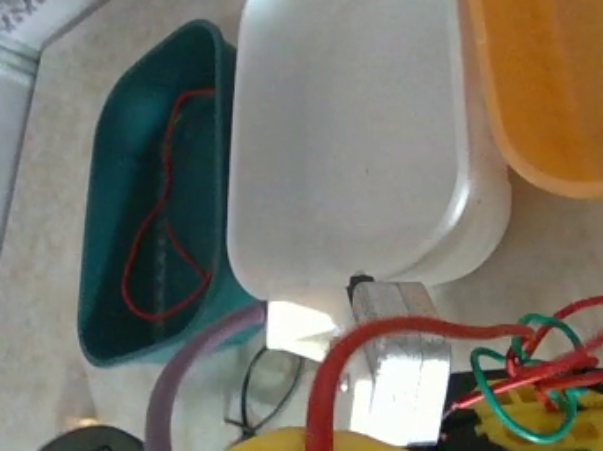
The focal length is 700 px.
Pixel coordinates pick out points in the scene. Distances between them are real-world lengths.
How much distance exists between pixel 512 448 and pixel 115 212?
39.7cm

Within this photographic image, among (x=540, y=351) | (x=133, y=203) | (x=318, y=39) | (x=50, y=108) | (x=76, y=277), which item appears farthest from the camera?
(x=50, y=108)

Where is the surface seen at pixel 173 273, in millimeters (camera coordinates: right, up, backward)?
(-101, -38, -551)

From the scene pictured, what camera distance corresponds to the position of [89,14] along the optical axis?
0.856 m

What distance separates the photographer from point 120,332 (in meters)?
0.521

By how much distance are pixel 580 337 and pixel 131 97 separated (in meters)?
0.407

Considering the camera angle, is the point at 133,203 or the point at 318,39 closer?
the point at 318,39

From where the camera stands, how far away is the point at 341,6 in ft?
1.576

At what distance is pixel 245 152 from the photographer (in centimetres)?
43.0

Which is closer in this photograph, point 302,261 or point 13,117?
point 302,261

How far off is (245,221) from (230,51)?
0.440 feet

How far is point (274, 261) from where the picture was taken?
40.9 centimetres

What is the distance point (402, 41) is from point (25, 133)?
23.71 inches

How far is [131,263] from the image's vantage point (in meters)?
0.551

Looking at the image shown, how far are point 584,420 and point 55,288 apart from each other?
0.569 metres

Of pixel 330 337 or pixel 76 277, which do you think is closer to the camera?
pixel 330 337

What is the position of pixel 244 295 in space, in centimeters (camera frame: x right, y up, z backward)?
(-3.5, -4.2, -42.7)

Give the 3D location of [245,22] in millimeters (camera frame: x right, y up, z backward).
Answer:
(-37, 136, -458)

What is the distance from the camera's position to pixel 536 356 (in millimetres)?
326

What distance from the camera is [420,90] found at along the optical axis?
417mm

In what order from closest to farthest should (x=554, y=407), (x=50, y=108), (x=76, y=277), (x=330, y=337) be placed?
1. (x=330, y=337)
2. (x=554, y=407)
3. (x=76, y=277)
4. (x=50, y=108)

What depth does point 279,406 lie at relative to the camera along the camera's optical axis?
43.5 cm

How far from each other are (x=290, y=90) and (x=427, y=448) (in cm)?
28.7
